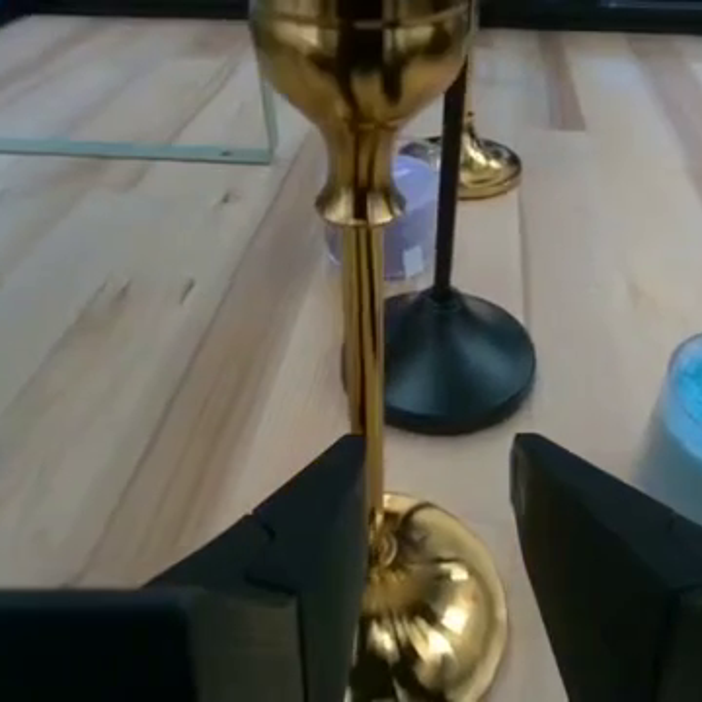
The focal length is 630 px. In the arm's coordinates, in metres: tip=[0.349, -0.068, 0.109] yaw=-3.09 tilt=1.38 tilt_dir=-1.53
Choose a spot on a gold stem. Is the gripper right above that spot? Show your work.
Gold stem: pixel (363, 236)
Going straight down, the gripper lands at: (419, 675)
Gap right in the image ~ -0.015 m
Gap up in the image ~ -0.002 m
Image right, in the arm's axes = (cos(yaw), sin(yaw)) = (cos(-3.09), sin(-3.09)) = (-0.999, -0.052)
Image up, in the arm's axes = (-sin(yaw), cos(yaw)) = (0.052, -0.999)
Move = gap right * image right + gap up * image up = -0.015 * (-0.999, -0.052) + (-0.002) * (0.052, -0.999) = (0.015, 0.003) m
New position = tip + move = (0.349, -0.068) + (0.015, 0.003) = (0.364, -0.065) m
Length of the move = sqrt(0.015**2 + 0.003**2) = 0.015 m
Lined up (within 0.02 m)? 0.015 < 0.02, so yes
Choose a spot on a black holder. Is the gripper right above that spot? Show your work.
Black holder: pixel (463, 361)
Going straight down, the gripper lands at: (419, 675)
Gap right in the image ~ 0.018 m
Gap up in the image ~ 0.097 m
Image right, in the arm's axes = (cos(yaw), sin(yaw)) = (cos(-3.09), sin(-3.09)) = (-0.999, -0.052)
Image up, in the arm's axes = (-sin(yaw), cos(yaw)) = (0.052, -0.999)
Move = gap right * image right + gap up * image up = 0.018 * (-0.999, -0.052) + 0.097 * (0.052, -0.999) = (-0.013, -0.098) m
New position = tip + move = (0.349, -0.068) + (-0.013, -0.098) = (0.336, -0.166) m
Length of the move = sqrt((-0.013)**2 + (-0.098)**2) = 0.099 m
Lined up (within 0.02 m)? 0.099 >= 0.02, so no
